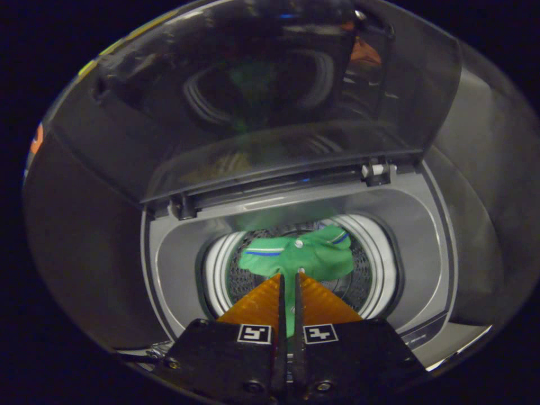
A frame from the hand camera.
1. Point to a top-loading washing machine. Don't guess: give 'null' if it isn't shown.
<426, 236>
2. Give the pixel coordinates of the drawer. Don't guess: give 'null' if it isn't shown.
null
